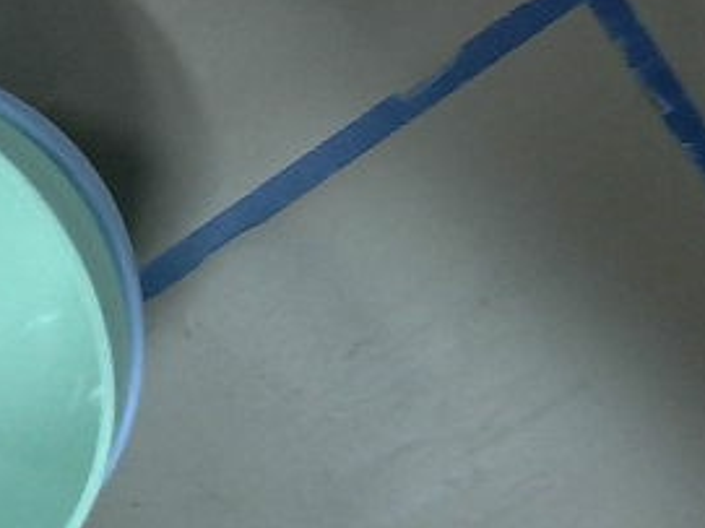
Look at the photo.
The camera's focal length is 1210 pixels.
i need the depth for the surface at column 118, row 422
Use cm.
30.5 centimetres.
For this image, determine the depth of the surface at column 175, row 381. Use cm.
38.5 centimetres.
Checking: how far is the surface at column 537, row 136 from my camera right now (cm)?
35.9 centimetres.
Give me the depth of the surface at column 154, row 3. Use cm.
34.8 centimetres.
